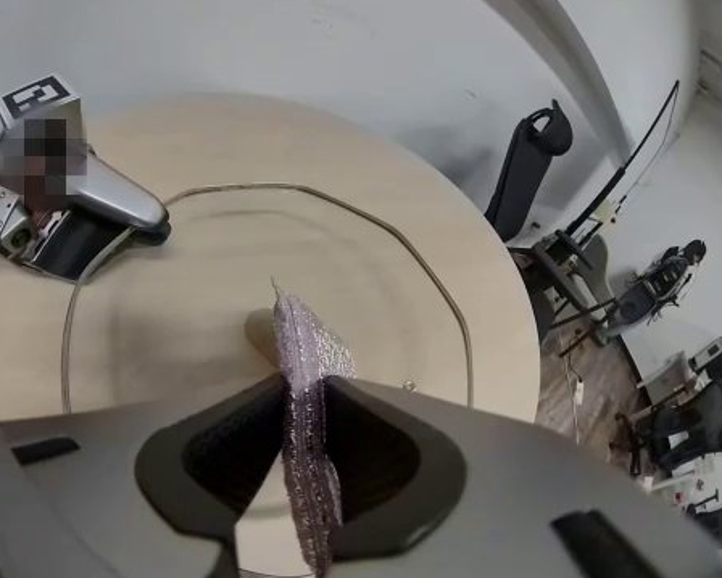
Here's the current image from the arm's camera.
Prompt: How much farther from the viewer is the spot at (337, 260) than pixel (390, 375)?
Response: 54 mm

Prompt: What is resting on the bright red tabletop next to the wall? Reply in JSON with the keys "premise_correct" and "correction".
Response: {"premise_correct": false, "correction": "The tabletop is not bright red; it is a pale, light-wood colour."}

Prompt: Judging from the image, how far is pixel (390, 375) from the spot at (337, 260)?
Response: 144 mm

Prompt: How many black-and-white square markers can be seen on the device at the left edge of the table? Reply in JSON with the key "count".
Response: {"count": 1}

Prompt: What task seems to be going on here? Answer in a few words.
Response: Gripping a shiny, purplish item over a table

